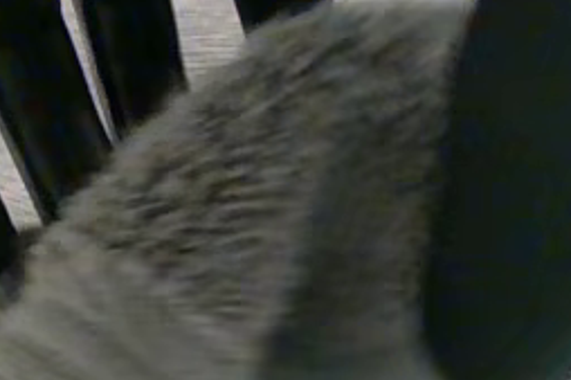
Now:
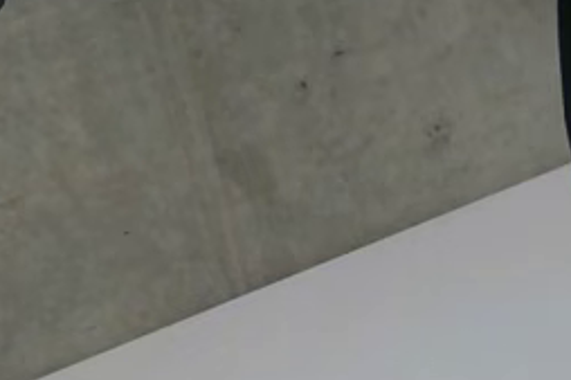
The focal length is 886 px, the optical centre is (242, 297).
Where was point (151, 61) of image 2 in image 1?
out of view
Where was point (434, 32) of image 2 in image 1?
out of view
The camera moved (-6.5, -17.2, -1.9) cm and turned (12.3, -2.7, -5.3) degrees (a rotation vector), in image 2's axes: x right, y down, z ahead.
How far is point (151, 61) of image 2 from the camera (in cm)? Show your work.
Match in image 1: out of view, so can't triangulate
Depth ≈ 68.1 cm
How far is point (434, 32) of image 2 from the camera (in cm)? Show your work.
Match in image 1: out of view, so can't triangulate
Depth ≈ 75.4 cm
